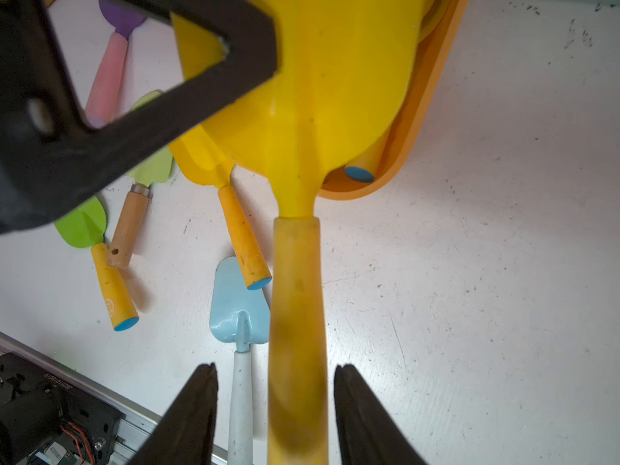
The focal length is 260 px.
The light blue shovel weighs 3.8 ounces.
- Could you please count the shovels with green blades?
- Two
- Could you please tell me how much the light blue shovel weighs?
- The light blue shovel weighs 3.8 ounces.
- distance pixel x=84, y=436 and the table at x=485, y=281
Use mm.
- Close to 484 mm.
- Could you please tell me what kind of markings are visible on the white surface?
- Dark scuffs and scratches
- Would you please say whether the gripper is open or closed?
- Open
